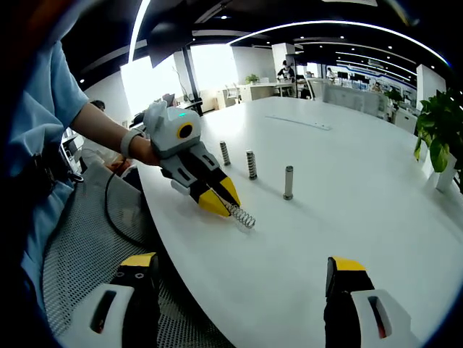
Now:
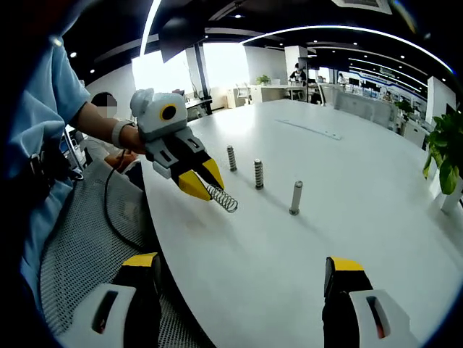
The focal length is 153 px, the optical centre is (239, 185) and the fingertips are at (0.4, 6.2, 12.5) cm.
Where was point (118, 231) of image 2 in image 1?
[119, 229]
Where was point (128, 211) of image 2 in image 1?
[128, 211]
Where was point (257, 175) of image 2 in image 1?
[249, 165]
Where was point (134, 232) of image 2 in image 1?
[135, 230]
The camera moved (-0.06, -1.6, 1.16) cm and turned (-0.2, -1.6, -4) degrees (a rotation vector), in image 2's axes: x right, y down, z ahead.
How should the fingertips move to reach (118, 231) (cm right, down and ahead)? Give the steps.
In image 1: (119, 229)
Lens distortion: too large to triangulate
Depth by eye ~ 18.5 cm
Right of the camera ~ -19.9 cm
Down from the camera ~ 7.6 cm
Offset = (right, down, depth) - fingertips = (-19.9, 7.6, 18.5) - (0.4, 6.2, 12.5) = (-20.3, 1.4, 6.0) cm
Between the fingers? no
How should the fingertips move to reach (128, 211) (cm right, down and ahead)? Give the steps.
In image 1: (128, 211)
Lens distortion: too large to triangulate
Depth by eye ~ 24.6 cm
Right of the camera ~ -22.3 cm
Down from the camera ~ 5.2 cm
Offset = (right, down, depth) - fingertips = (-22.3, 5.2, 24.6) - (0.4, 6.2, 12.5) = (-22.7, -1.0, 12.1) cm
Between the fingers? no
